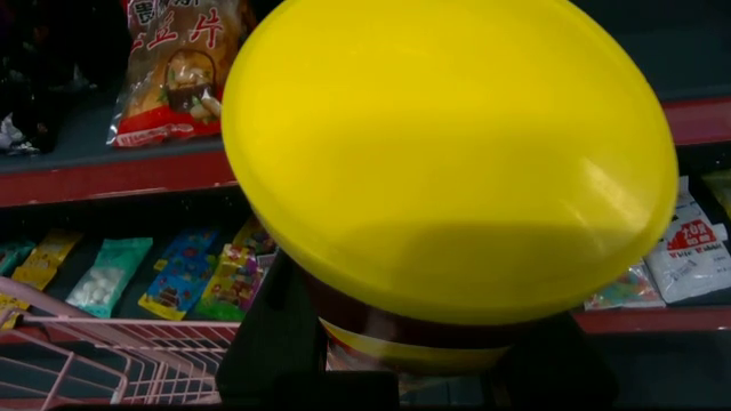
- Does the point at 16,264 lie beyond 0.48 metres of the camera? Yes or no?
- yes
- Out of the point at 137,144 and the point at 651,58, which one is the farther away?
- Of the point at 137,144 and the point at 651,58, the one with the larger depth is the point at 137,144.
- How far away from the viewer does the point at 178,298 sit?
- In this image, the depth of the point at 178,298 is roughly 0.756 metres.
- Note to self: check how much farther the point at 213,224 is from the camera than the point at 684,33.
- The distance from the camera to the point at 213,224 exceeds that to the point at 684,33 by 0.473 metres.
